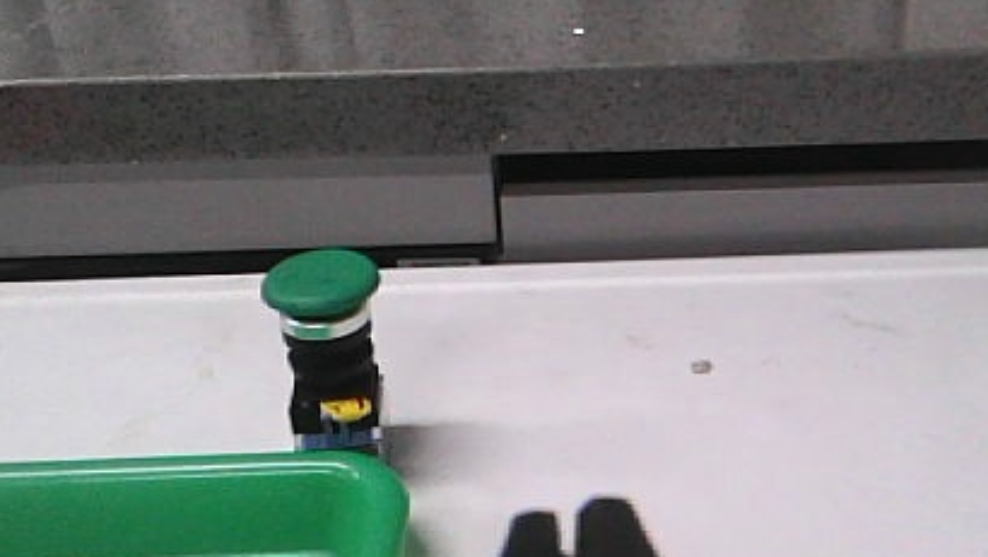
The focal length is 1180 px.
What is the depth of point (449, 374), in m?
0.480
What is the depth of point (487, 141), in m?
0.523
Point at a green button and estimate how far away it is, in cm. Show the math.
Pixel: (319, 285)
Edges: (263, 284), (377, 284)
Span in the image = 377 - 263 = 114 px
Real span ≈ 3.7 cm
Distance from the camera = focal length * real span / span in the image = 1180 * 3.7 / 114 = 38.3 cm
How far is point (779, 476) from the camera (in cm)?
41.5
